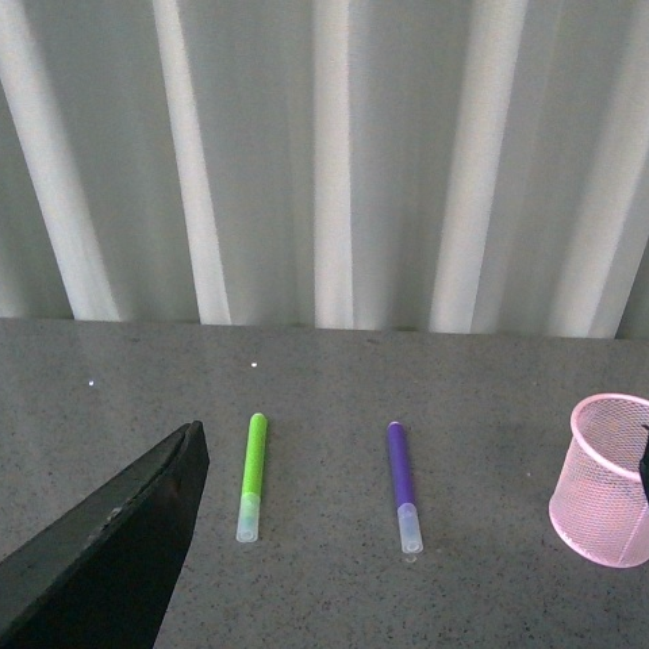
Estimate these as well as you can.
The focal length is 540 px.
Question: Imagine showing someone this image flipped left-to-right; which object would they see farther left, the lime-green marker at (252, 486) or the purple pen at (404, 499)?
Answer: the purple pen

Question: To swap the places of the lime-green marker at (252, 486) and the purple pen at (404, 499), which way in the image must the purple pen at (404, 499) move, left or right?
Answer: left

